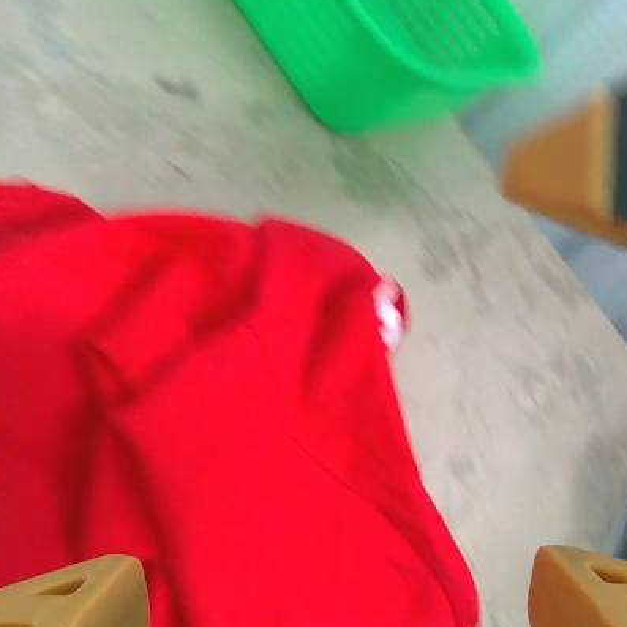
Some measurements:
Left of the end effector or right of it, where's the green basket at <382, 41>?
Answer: right
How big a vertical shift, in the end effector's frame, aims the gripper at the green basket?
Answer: up 7.9 cm
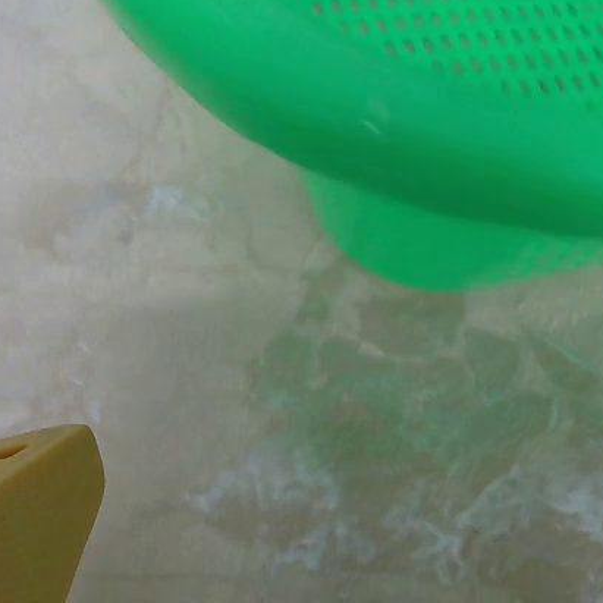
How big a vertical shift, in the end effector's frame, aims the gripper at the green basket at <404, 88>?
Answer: up 6.1 cm
